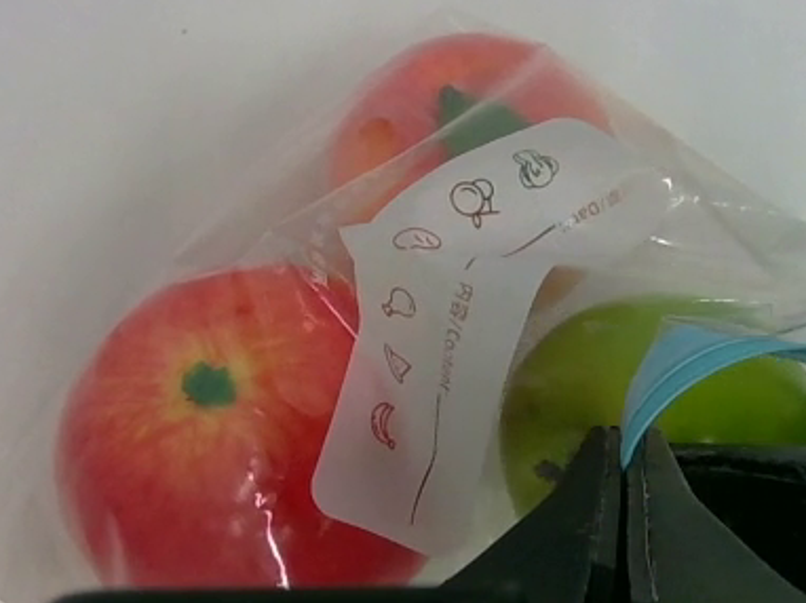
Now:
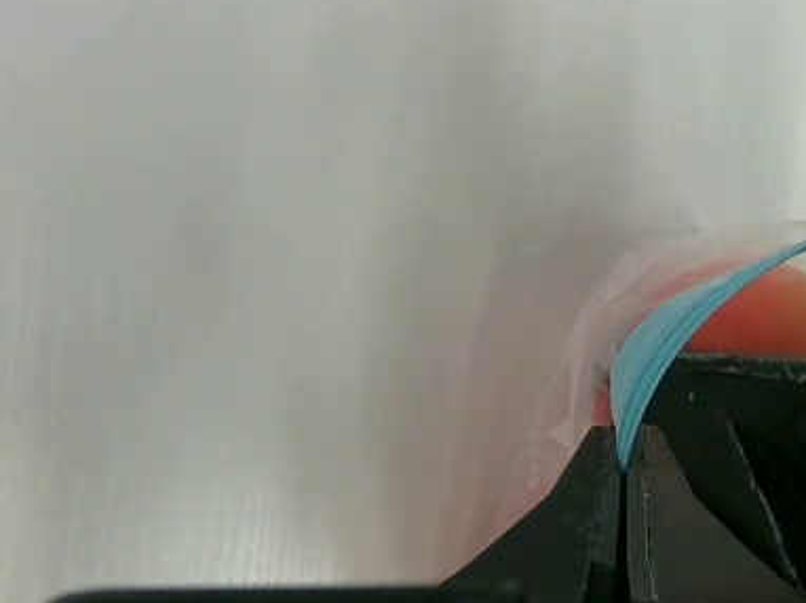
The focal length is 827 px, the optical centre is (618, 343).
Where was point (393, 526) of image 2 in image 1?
hidden
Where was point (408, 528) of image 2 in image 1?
hidden
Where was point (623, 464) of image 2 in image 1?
on the gripper
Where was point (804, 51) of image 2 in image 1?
out of view
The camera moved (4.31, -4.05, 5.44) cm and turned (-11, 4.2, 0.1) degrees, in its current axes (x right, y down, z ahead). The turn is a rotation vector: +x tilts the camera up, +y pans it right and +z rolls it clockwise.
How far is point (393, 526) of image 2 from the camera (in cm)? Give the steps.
Same point in image 1: hidden, so can't triangulate
Estimated depth ≈ 22.6 cm
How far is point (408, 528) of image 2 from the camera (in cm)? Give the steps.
Same point in image 1: hidden, so can't triangulate
Estimated depth ≈ 22.9 cm
